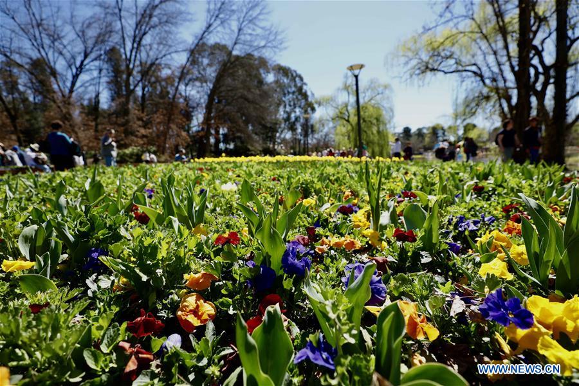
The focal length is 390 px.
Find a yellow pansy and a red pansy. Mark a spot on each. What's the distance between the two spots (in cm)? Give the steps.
Yellow pansy: at (526, 336), depth ~ 46.2 cm
Red pansy: at (145, 325), depth ~ 54.0 cm
Offset in the image plane ~ 48.3 cm
Depth offset = 54.0 - 46.2 = 7.8 cm
Distance = sqrt(offset in the image plane**2 + depth offset**2) = sqrt(48.3**2 + 7.8**2) = 48.9 cm
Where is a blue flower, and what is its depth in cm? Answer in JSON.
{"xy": [505, 311], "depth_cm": 48.3}
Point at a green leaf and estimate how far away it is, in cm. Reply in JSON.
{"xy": [359, 293], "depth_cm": 49.7}
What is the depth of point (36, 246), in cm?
75.4
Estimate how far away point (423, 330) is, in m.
0.522
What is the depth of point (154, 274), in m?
0.617
